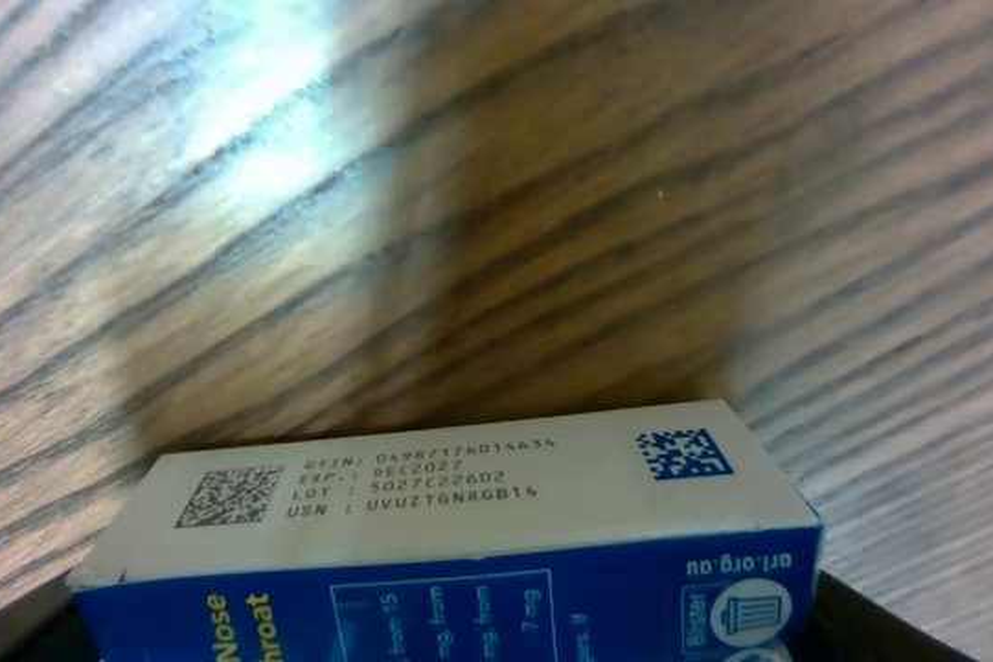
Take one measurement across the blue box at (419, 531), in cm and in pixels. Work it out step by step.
True size ≈ 8.0 cm
Endpoints: (105, 531), (821, 531)
Size in pixels = 821 − 105 = 716 px
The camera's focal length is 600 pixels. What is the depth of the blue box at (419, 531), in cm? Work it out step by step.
Distance = focal length × true size / size in pixels = 600 × 8.0 / 716 = 6.7 cm
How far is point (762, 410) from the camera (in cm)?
8.7
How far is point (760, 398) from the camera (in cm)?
8.6
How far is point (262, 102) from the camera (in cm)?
7.0
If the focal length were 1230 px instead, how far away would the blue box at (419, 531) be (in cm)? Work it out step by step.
Distance = focal length × true size / size in pixels = 1230 × 8.0 / 716 = 13.7 cm
